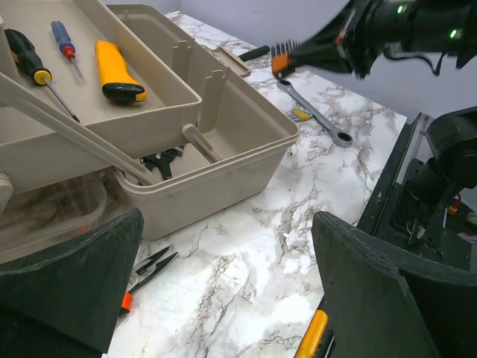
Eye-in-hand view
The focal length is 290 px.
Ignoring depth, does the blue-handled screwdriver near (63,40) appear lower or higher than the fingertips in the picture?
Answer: In the picture, the blue-handled screwdriver near (63,40) appears higher than the fingertips.
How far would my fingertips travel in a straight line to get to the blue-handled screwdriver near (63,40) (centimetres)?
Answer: Estimated at 32.4 cm.
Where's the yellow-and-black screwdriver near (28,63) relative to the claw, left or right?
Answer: Left.
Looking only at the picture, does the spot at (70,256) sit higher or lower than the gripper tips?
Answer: In the picture, the spot at (70,256) appears lower than the gripper tips.
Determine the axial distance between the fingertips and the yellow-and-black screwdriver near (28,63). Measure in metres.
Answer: 0.190 m forward.
